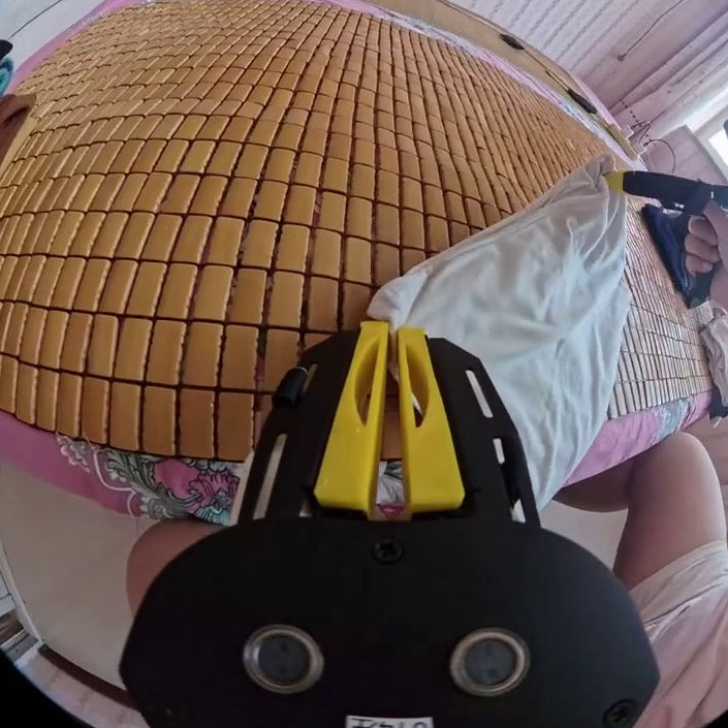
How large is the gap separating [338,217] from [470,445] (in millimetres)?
188

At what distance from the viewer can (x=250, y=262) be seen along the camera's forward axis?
0.174 meters

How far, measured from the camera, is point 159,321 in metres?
0.152

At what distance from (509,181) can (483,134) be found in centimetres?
9.4

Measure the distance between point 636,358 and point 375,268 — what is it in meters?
0.378

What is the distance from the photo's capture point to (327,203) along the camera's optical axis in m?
0.199

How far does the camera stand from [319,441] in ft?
0.252

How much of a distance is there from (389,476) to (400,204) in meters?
0.210

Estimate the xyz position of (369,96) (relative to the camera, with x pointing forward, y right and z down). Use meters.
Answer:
(0.248, -0.004, -0.307)

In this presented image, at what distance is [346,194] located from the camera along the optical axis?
0.207m

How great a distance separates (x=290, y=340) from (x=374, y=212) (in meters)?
0.125

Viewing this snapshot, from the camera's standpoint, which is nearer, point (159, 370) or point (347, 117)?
point (159, 370)

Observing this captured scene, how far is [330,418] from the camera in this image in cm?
8.2

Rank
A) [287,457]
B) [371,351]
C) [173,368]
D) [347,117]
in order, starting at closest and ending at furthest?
[287,457]
[371,351]
[173,368]
[347,117]

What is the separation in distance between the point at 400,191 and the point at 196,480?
0.865 feet

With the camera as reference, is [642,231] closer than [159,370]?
No

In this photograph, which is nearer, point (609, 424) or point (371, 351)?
point (371, 351)

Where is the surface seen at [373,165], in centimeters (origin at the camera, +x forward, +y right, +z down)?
(22.1, 0.4, -17.4)

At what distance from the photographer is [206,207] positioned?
17.3cm

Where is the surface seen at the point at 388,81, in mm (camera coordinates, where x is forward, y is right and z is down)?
(270, 21, -372)

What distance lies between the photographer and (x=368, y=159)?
22.1cm

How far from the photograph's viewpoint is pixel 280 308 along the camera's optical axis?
0.174 m

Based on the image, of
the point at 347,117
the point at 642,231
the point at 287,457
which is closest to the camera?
the point at 287,457
